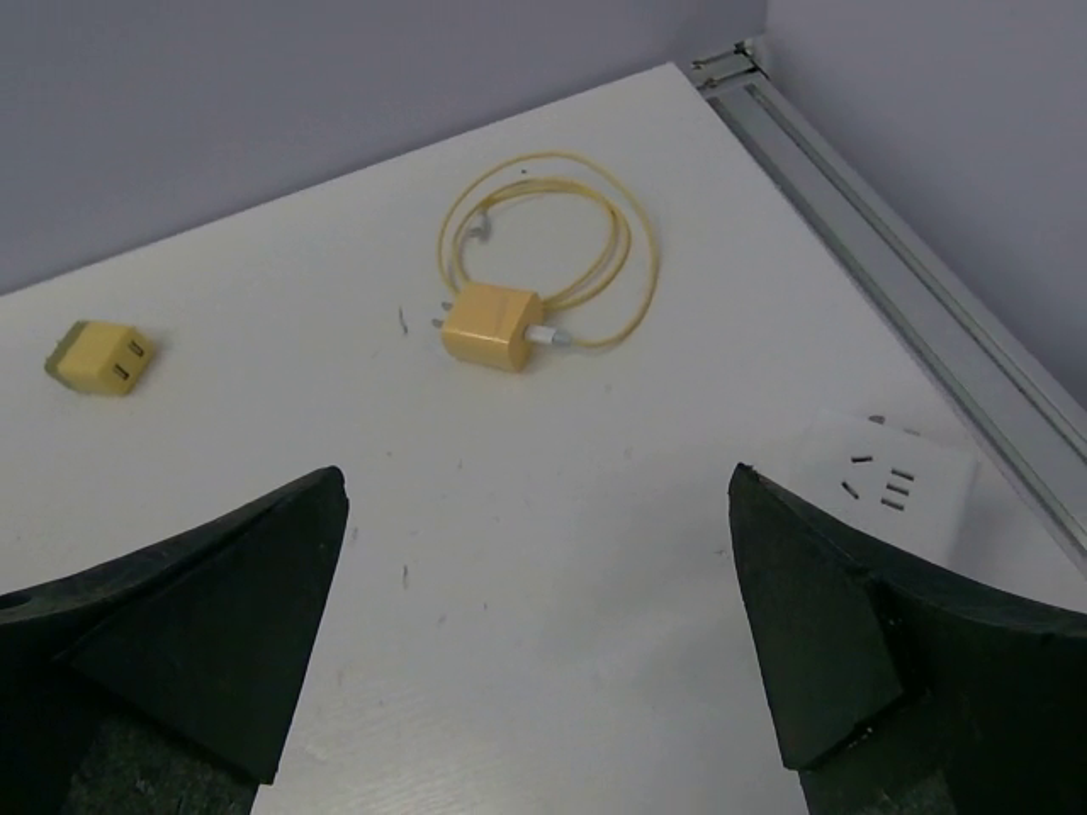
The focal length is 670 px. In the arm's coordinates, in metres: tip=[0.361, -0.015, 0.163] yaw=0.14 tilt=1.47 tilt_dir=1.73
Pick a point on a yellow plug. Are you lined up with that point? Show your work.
Yellow plug: pixel (99, 357)
Spot straight below the gripper: (624, 657)
Gap right in the image ≈ -0.305 m
Gap up in the image ≈ 0.177 m
Image right, in the arm's axes = (cos(yaw), sin(yaw)) = (cos(0.14), sin(0.14)) = (0.990, 0.140)
Image up, in the arm's axes = (-sin(yaw), cos(yaw)) = (-0.140, 0.990)
Move = gap right × image right + gap up × image up = -0.305 × (0.990, 0.140) + 0.177 × (-0.140, 0.990) = (-0.327, 0.133) m
Target = tip + move = (0.361, -0.015) + (-0.327, 0.133) = (0.034, 0.118) m
Length of the move = √((-0.327)² + 0.133²) = 0.353 m
Lined up (within 0.02 m)? 0.353 ≥ 0.02, so no
